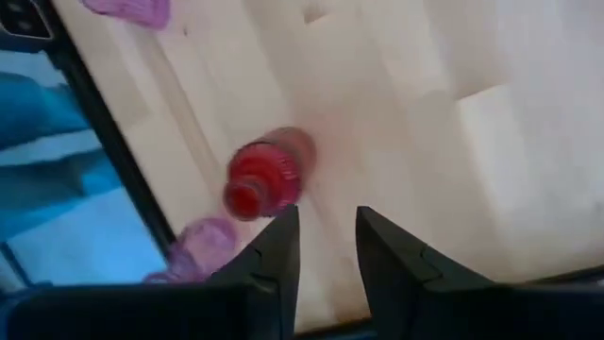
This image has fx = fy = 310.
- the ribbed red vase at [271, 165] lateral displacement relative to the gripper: Left: 3.0 cm
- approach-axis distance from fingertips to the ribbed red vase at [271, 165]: 9.2 cm
